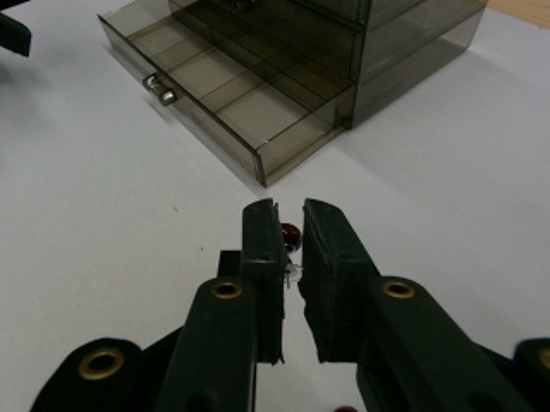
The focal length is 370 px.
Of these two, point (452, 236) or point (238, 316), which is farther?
point (452, 236)

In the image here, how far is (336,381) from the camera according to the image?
6.41 inches

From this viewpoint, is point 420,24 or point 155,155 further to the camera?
point 155,155

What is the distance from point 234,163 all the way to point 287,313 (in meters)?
0.105

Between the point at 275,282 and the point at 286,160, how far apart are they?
0.538 feet

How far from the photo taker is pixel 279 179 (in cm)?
23.3

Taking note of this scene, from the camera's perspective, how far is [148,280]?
0.196 metres

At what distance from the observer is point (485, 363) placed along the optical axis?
53mm

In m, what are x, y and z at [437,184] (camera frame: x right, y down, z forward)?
(0.095, -0.013, 0.224)

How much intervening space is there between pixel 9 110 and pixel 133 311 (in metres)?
0.224

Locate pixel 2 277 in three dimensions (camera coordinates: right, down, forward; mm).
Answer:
(-154, 40, 201)

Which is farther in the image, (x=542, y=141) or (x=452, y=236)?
(x=542, y=141)

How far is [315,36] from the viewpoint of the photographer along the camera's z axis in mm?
227

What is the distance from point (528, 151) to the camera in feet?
0.771

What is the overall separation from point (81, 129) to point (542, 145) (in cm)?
31.3

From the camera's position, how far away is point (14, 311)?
0.620ft

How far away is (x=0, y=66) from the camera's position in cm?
33.4
